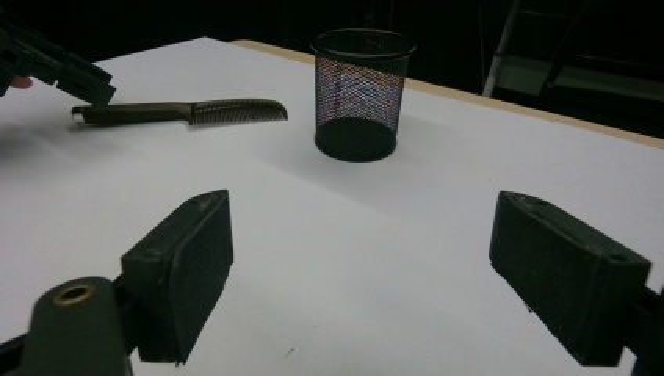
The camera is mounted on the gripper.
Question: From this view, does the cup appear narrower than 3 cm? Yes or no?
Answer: No.

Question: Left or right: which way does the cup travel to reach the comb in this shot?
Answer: Left.

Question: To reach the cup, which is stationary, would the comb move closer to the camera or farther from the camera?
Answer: Closer.

